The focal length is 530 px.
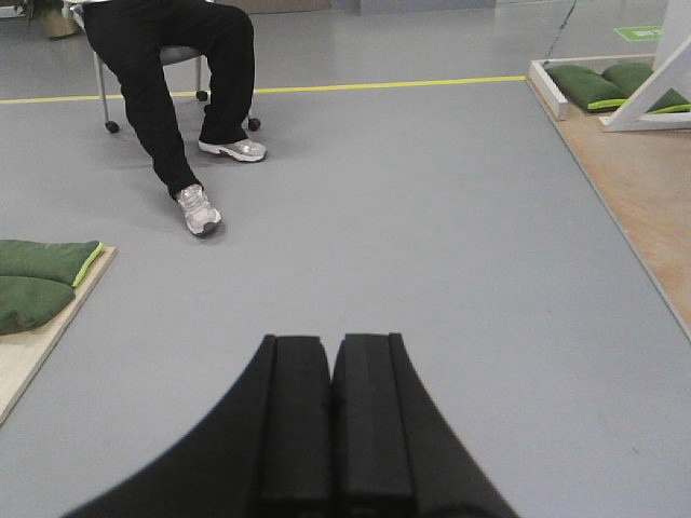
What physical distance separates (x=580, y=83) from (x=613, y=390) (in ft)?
5.12

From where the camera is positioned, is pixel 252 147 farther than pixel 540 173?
Yes

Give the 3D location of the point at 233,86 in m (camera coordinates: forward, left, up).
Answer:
(2.064, 0.393, 0.564)

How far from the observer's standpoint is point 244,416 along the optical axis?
10.8 cm

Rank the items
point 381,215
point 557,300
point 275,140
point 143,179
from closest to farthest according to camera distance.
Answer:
1. point 557,300
2. point 381,215
3. point 143,179
4. point 275,140

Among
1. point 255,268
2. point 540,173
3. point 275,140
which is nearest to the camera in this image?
point 255,268

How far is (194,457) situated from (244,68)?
210.4 cm

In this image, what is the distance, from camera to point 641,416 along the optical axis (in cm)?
107.6

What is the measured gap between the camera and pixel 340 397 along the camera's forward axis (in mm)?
116

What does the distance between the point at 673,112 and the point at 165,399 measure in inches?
82.89

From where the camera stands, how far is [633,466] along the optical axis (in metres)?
0.99

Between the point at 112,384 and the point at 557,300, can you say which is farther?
the point at 557,300

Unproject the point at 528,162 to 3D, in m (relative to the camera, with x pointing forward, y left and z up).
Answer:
(1.962, -0.702, 0.258)

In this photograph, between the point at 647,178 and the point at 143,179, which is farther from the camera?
the point at 143,179

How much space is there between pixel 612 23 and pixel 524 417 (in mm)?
3030

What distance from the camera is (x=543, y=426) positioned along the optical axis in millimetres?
1075

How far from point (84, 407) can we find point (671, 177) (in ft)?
6.05

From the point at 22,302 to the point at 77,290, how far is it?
0.499 ft

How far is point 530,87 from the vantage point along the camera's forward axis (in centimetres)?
253.8

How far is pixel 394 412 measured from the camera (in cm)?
11.1

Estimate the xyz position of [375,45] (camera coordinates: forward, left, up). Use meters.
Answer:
(3.294, -0.241, 1.150)

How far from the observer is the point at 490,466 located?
101.8 cm

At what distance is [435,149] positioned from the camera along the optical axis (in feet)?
6.90
